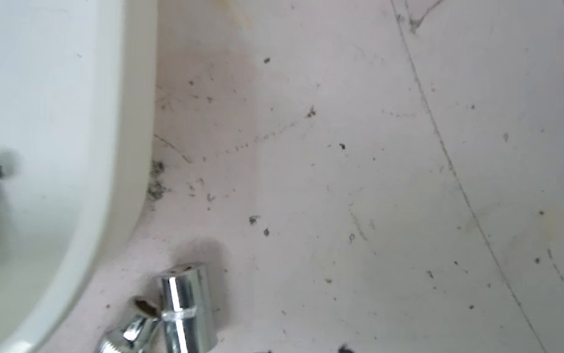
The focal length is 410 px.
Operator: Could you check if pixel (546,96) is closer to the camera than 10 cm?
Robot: no
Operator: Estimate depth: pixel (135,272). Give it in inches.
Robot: ~6.1 in
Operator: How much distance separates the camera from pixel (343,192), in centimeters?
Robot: ~15.4 cm
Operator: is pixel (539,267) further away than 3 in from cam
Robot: yes
